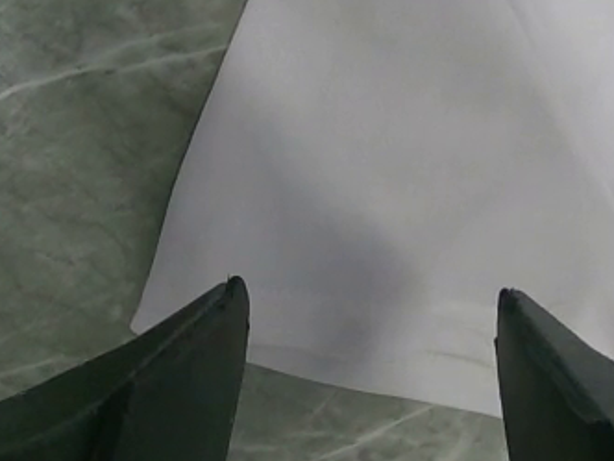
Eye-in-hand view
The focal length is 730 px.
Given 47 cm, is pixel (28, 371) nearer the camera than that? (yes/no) Yes.
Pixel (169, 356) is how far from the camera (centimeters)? 10.7 cm from the camera.
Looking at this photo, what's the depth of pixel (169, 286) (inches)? Its depth is about 7.6 in.
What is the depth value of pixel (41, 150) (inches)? It's about 6.8 in away.
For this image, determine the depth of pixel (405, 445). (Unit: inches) I'd estimate 9.3 in.
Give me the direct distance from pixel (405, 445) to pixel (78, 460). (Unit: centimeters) Straight line: 17.5 cm.
